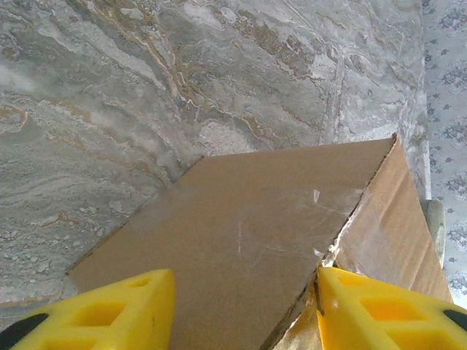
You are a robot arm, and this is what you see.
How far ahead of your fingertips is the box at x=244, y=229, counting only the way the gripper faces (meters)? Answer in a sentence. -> Along the gripper's pointing direction, the box at x=244, y=229 lies ahead of the fingertips by 0.032 m.
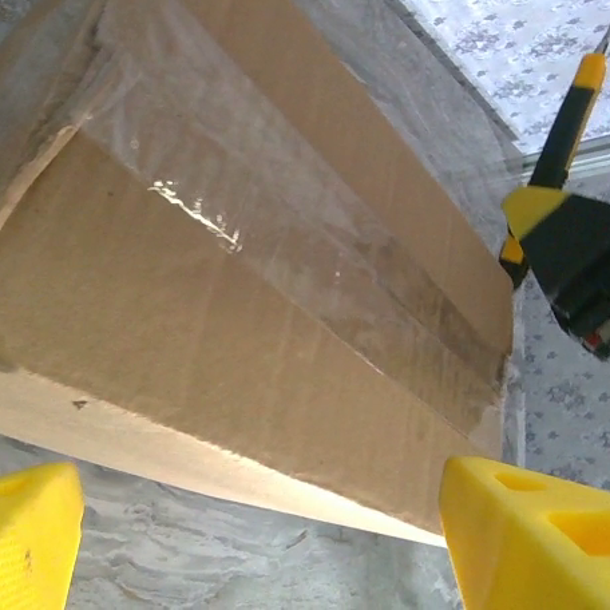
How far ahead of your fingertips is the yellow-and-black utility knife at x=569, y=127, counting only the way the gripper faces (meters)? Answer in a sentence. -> Along the gripper's pointing direction, the yellow-and-black utility knife at x=569, y=127 lies ahead of the fingertips by 0.239 m.
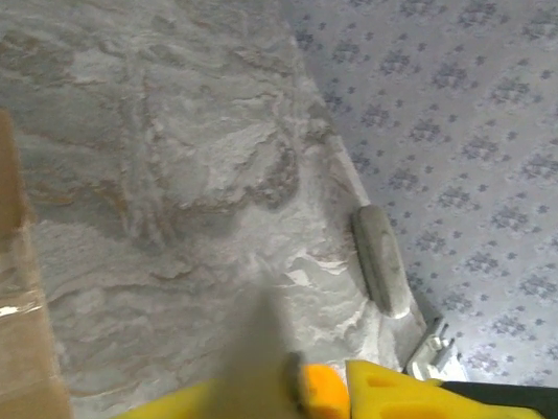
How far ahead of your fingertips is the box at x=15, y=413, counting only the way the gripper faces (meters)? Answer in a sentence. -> Along the gripper's pointing direction, the box at x=15, y=413 lies ahead of the fingertips by 0.013 m.
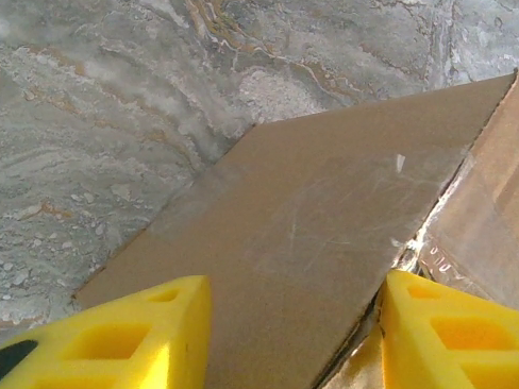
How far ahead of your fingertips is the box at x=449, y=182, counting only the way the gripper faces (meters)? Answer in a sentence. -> Along the gripper's pointing direction, the box at x=449, y=182 lies ahead of the fingertips by 0.019 m.
